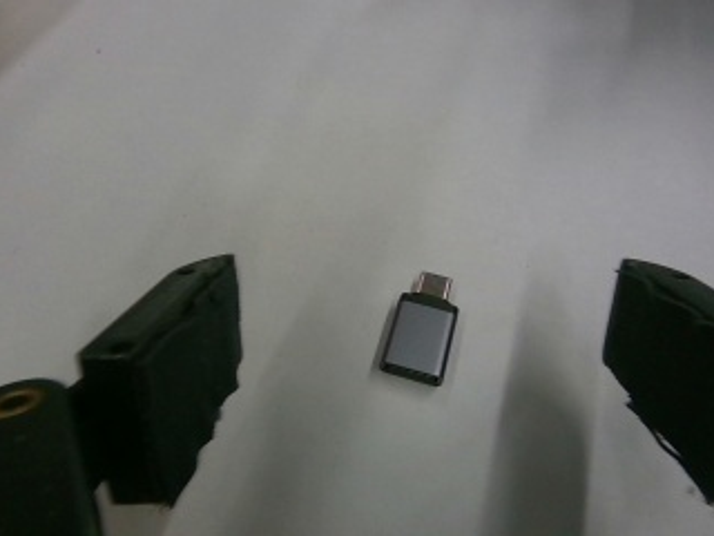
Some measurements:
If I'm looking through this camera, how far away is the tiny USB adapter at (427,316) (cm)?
About 11.4 cm.
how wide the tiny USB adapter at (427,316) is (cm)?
It's about 1.4 cm across.
